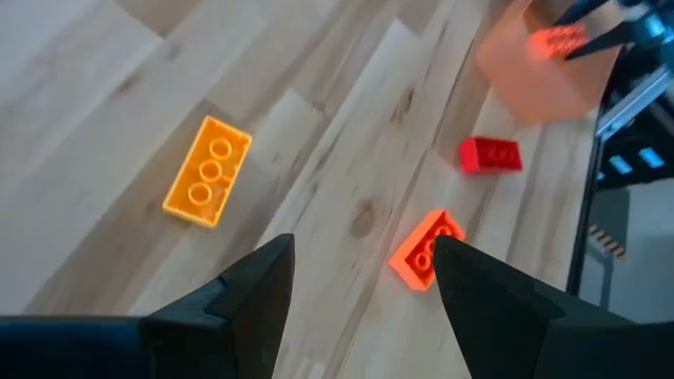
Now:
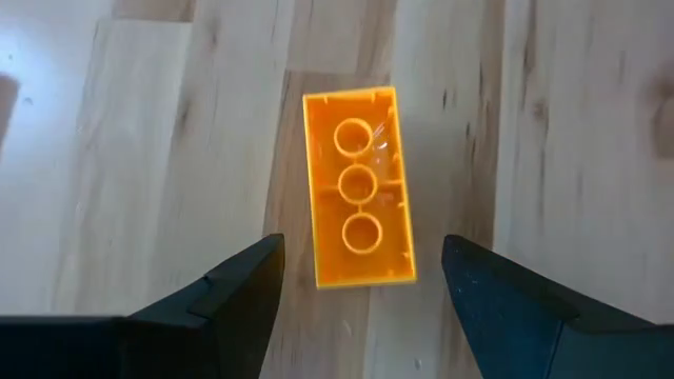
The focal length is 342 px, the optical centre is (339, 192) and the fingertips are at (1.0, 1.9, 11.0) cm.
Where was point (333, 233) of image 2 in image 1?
[185, 187]
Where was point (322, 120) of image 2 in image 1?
[210, 132]
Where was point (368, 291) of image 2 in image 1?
[186, 227]
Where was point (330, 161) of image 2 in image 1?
[202, 153]
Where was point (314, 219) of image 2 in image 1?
[180, 174]
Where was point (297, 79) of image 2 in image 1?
[208, 105]
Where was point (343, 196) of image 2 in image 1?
[200, 172]
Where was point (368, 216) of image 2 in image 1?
[207, 187]
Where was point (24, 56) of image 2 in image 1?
out of view
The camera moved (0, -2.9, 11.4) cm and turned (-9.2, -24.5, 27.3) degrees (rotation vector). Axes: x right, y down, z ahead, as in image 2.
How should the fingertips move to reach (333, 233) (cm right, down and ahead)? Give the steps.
Match in image 1: (185, 187)
Lens distortion: small
Without the rotation = (185, 187) rotated by (9.2, 24.5, -27.3) degrees = (337, 168)
Disparity in y = 168 − 233 = -65 px
Pixels from centre = 168 − 192 = -24 px
Depth = (focal length × move down − pixels from centre × move ahead) / disparity = (342 × (-2.9) − (-24) × 11.4) / (-65) = (-991.8 − (-273.6)) / (-65) = -718.2 / (-65) = 11.0 cm
Right of the camera = (x − centre x) × depth / focal length = (333 − 339) × 11.0 / 342 = -0.2 cm
Down from the camera = (y − centre y) × depth / focal length = (233 − 192) × 11.0 / 342 = 1.3 cm
From the fingertips = (right, down, depth) − fingertips = (-0.2, 1.3, 11.0) − (1.0, 1.9, 11.0) = (-1.2, -0.6, 0.0) cm
Would closing now pinch that exact spot? yes
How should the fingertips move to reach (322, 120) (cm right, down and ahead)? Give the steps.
Match in image 1: (210, 132)
Lens distortion: small
Without the rotation = (210, 132) rotated by (9.2, 24.5, -27.3) degrees = (331, 112)
Disparity in x = 331 − 322 = 9 px, too small to triangulate
Depth by eye ≈ 11.6 cm
Right of the camera = (x − centre x) × depth / focal length = (322 − 339) × 11.6 / 342 = -0.6 cm
Down from the camera = (y − centre y) × depth / focal length = (120 − 192) × 11.6 / 342 = -2.4 cm
From the fingertips = (right, down, depth) − fingertips = (-0.6, -2.4, 11.6) − (1.0, 1.9, 11.0) = (-1.6, -4.3, 0.6) cm
Would closing now pinch that exact spot? no
